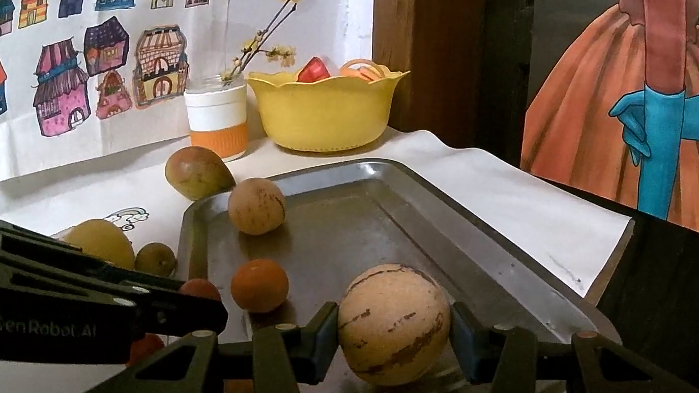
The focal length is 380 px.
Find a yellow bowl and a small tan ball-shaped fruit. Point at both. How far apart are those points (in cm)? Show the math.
Yellow bowl: at (338, 113), depth ≈ 42.9 cm
Small tan ball-shaped fruit: at (395, 313), depth ≈ 12.9 cm
Offset in the image plane ≈ 17.0 cm
Depth offset = 42.9 - 12.9 = 30.0 cm
Distance = sqrt(offset in the image plane^2 + depth offset^2) = sqrt(17.0^2 + 30.0^2) = 34.5 cm
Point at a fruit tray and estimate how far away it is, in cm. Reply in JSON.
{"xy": [355, 216], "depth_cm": 30.6}
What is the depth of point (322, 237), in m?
0.280
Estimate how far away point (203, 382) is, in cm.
6.5
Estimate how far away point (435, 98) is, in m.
0.614
